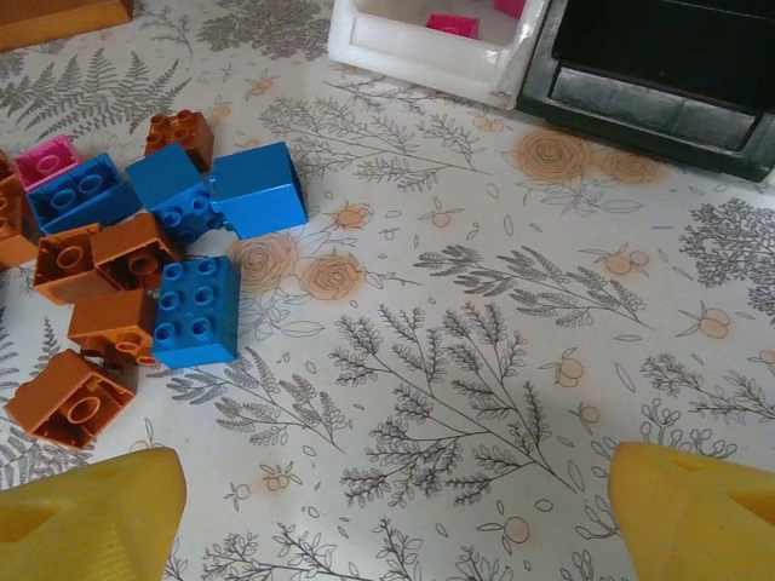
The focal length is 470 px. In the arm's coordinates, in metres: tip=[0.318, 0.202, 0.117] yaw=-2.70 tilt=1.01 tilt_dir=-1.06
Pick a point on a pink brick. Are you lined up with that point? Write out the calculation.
Pink brick: at (440, 21)
Going straight down, the gripper lands at: (423, 526)
Offset right in the picture ~ 0.026 m
Offset up in the picture ~ 0.282 m
Picture right, in the arm's axes = (cos(yaw), sin(yaw)) = (cos(-2.70), sin(-2.70)) = (-0.904, -0.427)
Picture up, in the arm's axes = (-sin(yaw), cos(yaw)) = (0.427, -0.904)
Move = offset right * picture right + offset up * picture up = 0.026 * (-0.904, -0.427) + 0.282 * (0.427, -0.904) = (0.097, -0.266) m
New position = tip + move = (0.318, 0.202) + (0.097, -0.266) = (0.415, -0.064) m
Length of the move = sqrt(0.097**2 + (-0.266)**2) = 0.283 m
Lined up (within 0.02 m)? 0.283 >= 0.02, so no
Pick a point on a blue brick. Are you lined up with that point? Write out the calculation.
Blue brick: at (195, 333)
Going straight down, the gripper lands at: (423, 526)
Offset right in the picture ~ -0.096 m
Offset up in the picture ~ 0.076 m
Picture right, in the arm's axes = (cos(yaw), sin(yaw)) = (cos(-2.70), sin(-2.70)) = (-0.904, -0.427)
Picture up, in the arm's axes = (-sin(yaw), cos(yaw)) = (0.427, -0.904)
Move = offset right * picture right + offset up * picture up = -0.096 * (-0.904, -0.427) + 0.076 * (0.427, -0.904) = (0.119, -0.028) m
New position = tip + move = (0.318, 0.202) + (0.119, -0.028) = (0.437, 0.174) m
Length of the move = sqrt(0.119**2 + (-0.028)**2) = 0.122 m
Lined up (within 0.02 m)? 0.122 >= 0.02, so no
